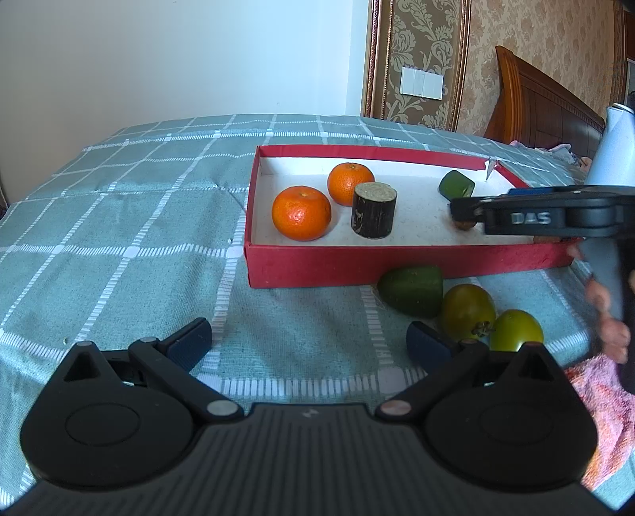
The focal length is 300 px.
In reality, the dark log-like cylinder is 1.3 inches wide.
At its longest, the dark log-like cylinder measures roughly 1.8 inches.
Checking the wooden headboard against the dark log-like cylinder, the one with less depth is the dark log-like cylinder.
